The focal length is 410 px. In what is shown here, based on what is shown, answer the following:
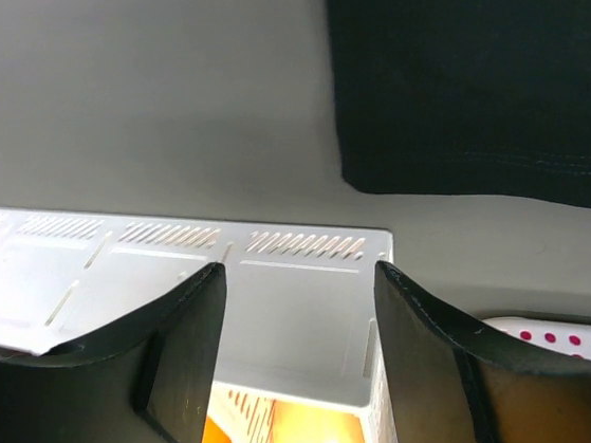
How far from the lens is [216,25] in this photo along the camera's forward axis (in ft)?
0.49

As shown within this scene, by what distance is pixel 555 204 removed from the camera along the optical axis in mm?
172

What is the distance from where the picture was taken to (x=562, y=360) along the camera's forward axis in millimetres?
64

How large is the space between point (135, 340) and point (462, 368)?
60mm

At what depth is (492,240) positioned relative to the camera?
0.20 m

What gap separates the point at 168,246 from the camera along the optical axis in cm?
22.9

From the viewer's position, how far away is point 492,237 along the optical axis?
0.640ft

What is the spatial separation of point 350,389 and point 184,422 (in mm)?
77

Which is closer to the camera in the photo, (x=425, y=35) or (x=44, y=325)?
(x=425, y=35)

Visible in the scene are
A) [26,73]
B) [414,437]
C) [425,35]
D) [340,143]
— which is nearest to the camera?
[414,437]

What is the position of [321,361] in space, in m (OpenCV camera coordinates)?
(0.011, 0.057, 0.168)

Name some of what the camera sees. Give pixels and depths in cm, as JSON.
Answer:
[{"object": "white basket", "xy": [111, 273], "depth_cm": 22.4}]

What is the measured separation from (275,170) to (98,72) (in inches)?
3.48

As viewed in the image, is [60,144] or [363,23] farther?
[60,144]

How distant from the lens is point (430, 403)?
8.5 cm

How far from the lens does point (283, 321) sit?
184 mm

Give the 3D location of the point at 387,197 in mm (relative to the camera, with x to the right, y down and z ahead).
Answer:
(43, -11, 192)

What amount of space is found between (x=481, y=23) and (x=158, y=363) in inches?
5.12
